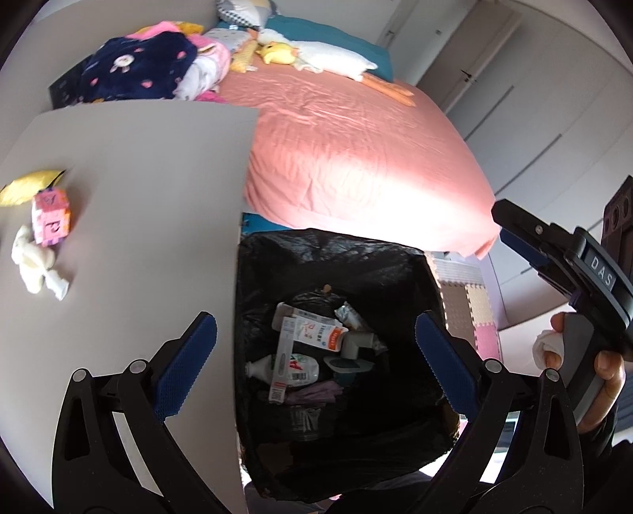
Input: Point to a black bag.
Output: [277, 277]
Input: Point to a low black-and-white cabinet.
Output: I can't find the low black-and-white cabinet in this picture.
Input: Which is closer: the white bottle, the spot at [194, 247]? Tell me briefly.
Output: The spot at [194, 247], I think.
Input: Quick one: depth of the salmon sheet at [356, 150]? Tell me briefly.
Output: It's roughly 851 millimetres from the lens.
Input: What's the distance from my viewpoint to the low beige table at [139, 198]? Tell me briefly.
Output: It's 191 millimetres away.
